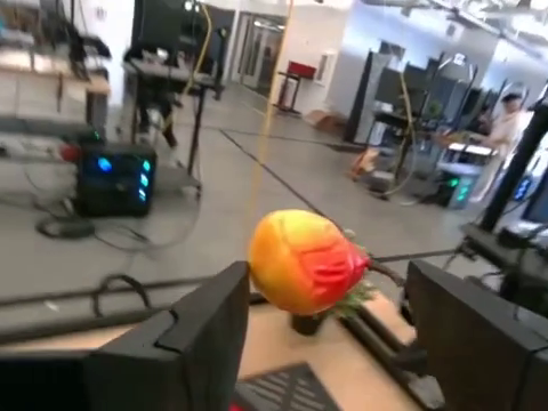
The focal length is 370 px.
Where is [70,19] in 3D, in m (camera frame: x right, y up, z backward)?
(-1.380, 1.260, -2.572)

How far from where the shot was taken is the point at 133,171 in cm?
254.3

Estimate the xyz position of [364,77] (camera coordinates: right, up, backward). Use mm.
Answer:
(1426, 2011, -5726)

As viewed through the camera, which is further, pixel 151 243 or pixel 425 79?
pixel 425 79

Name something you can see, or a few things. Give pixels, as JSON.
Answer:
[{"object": "red-orange-yellow fruit", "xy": [307, 263]}]

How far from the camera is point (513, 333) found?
6.1 cm

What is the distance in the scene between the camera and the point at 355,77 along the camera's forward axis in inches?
229.99

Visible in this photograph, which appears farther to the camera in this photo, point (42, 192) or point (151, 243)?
point (42, 192)

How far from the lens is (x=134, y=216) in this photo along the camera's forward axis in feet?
8.687

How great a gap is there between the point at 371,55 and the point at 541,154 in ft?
16.932

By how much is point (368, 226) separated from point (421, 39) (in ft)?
10.558

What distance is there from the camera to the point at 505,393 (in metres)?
0.062

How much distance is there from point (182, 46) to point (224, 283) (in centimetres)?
273.6

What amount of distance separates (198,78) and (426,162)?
3371mm

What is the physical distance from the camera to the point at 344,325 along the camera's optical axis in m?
0.768

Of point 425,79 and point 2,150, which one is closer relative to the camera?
point 2,150

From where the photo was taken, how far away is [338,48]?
19.253 feet

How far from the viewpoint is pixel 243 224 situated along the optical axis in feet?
9.795
